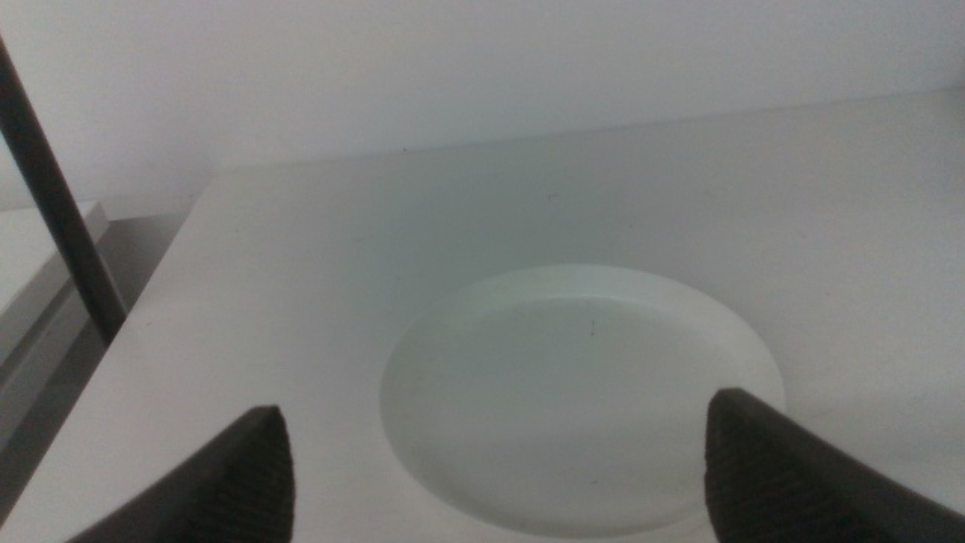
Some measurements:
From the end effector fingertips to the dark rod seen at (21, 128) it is 36.2 cm.
